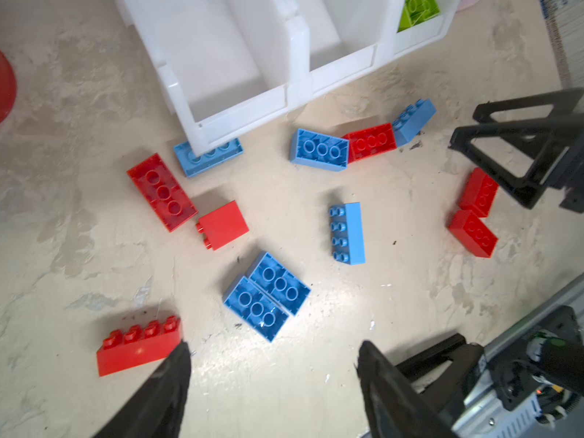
Operator: How much farther into the scene does the point at (524,319) lie than the point at (43,291)?
a) 100.8cm
b) 218.7cm
c) 21.4cm
d) 46.4cm
Robot: c
Operator: Check: the red studded brick @ (138,347) nearer than 9.3cm to camera?
a) No
b) Yes
Robot: a
Operator: Depth reading at the point at (352,300)?
a) 31.0cm
b) 56.8cm
Robot: a
Operator: which of the point at (423,271) and the point at (535,122) does the camera see from farther away
a) the point at (535,122)
b) the point at (423,271)
Robot: b
Operator: depth of the point at (76,202)
a) 21.2cm
b) 44.6cm
Robot: a
Operator: The point at (130,111) is how far from the camera?
a) 45.7cm
b) 22.9cm
c) 64.5cm
d) 32.4cm
Robot: b
Operator: I need the actual distance from the red studded brick @ (138,347) to the point at (352,300), not the on-screen one.
a) 33.1cm
b) 23.0cm
Robot: b
